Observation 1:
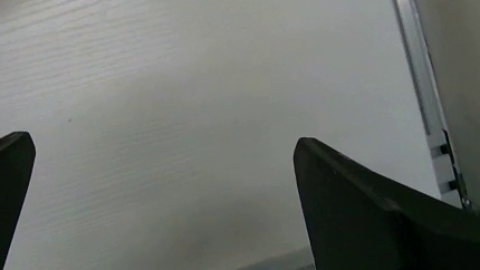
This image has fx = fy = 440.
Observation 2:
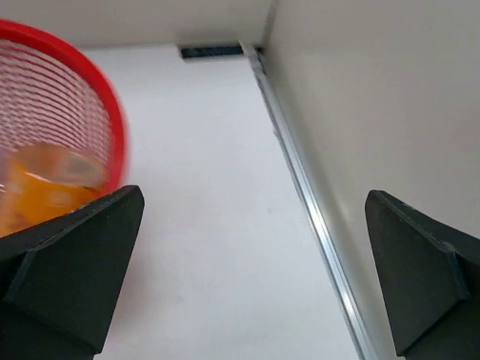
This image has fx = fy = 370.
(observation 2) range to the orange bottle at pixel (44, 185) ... 27.0 centimetres
